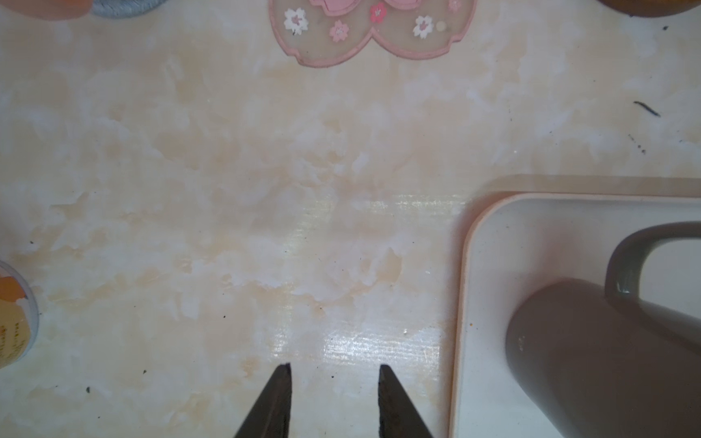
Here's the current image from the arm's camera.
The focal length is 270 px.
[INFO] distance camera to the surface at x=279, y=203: 0.17 m.
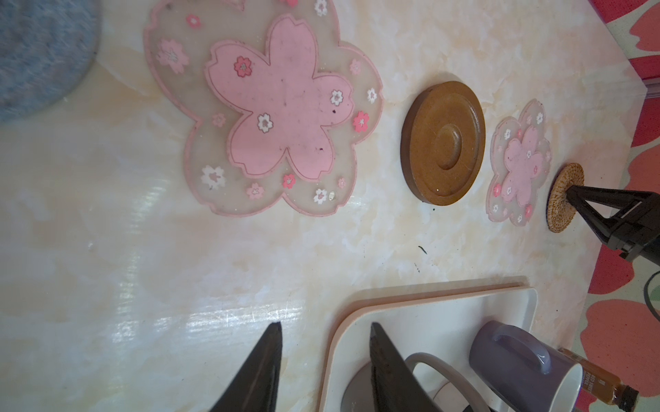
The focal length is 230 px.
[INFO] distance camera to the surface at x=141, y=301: 0.14 m.
